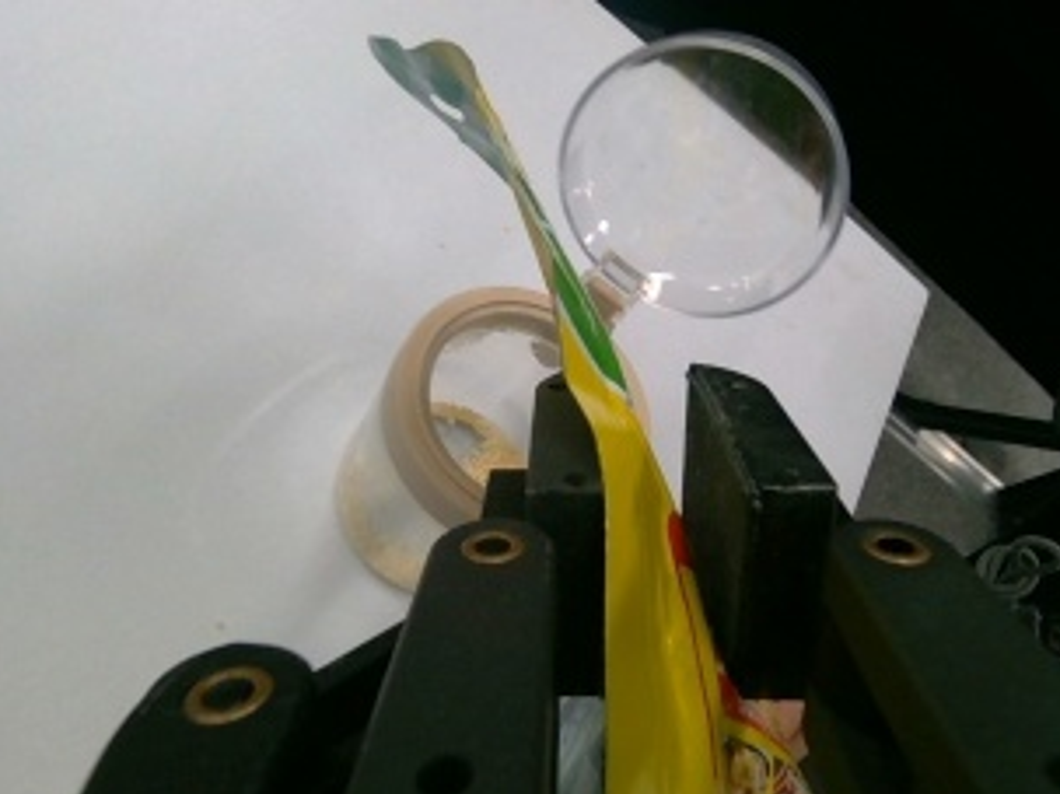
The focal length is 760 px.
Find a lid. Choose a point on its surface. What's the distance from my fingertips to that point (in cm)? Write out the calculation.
Where the fingertips would meet: pixel (638, 433), depth ≈ 11.2 cm
Lid: pixel (704, 169), depth ≈ 20.9 cm
Ahead = object depth − fingertip depth = 20.9 − 11.2 = 9.7 cm
Right of the fingertips ≈ 2.7 cm
Down from the fingertips ≈ -7.1 cm
Distance = √(ahead² + right² + down²) = √(9.7² + 2.7² + (-7.1)²) = 12.3 cm
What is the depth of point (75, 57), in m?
0.302
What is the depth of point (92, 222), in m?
0.281
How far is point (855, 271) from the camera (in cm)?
46.0
